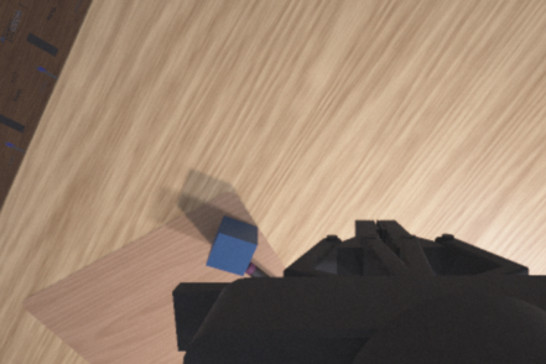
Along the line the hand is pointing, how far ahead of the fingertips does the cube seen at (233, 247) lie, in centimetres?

16.5cm

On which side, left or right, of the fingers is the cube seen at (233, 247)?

Left

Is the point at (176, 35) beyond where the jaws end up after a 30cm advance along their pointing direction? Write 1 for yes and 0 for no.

0

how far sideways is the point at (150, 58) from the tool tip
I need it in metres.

0.182m to the left

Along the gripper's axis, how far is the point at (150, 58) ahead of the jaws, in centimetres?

16.2cm

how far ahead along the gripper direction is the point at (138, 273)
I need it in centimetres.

19.5cm

